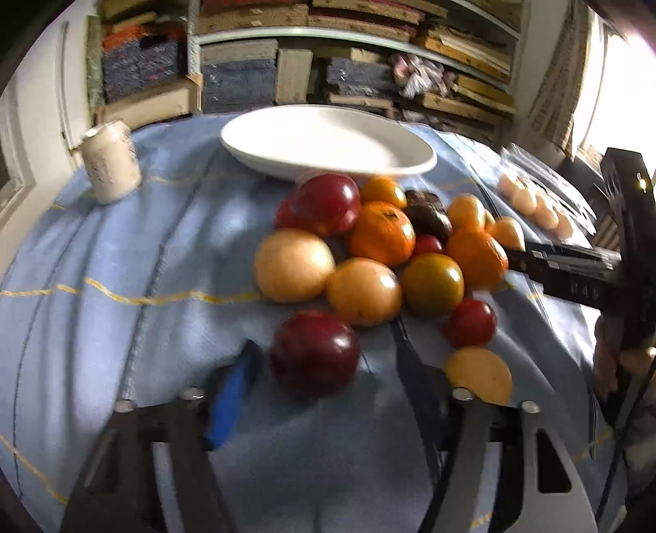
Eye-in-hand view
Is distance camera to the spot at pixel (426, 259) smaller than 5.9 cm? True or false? false
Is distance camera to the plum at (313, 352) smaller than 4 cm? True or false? false
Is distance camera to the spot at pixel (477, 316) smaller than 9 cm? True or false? false
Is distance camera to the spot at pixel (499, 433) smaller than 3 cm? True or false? false
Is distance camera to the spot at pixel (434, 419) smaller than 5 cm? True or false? false
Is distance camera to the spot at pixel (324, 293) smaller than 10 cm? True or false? false
